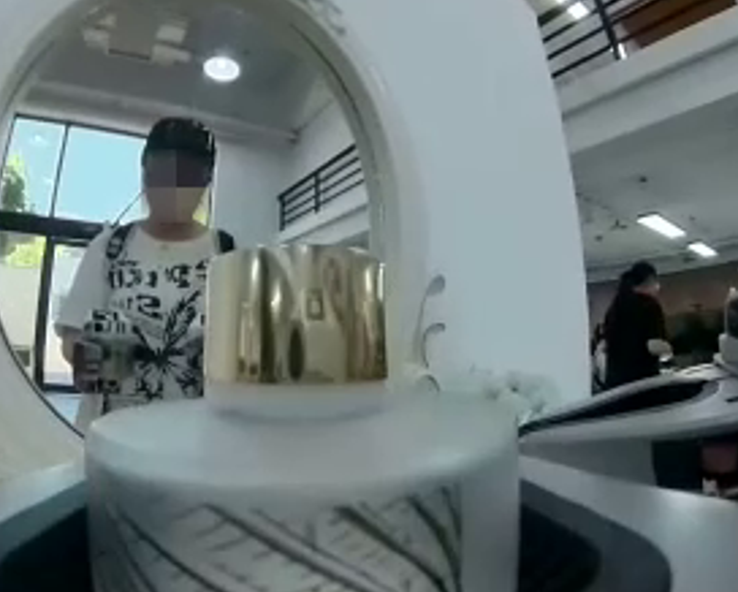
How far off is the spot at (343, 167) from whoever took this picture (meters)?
0.539 meters
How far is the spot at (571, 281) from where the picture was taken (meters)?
0.921 meters
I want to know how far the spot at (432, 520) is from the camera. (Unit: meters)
0.072 meters
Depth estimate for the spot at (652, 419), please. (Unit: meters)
0.140 meters
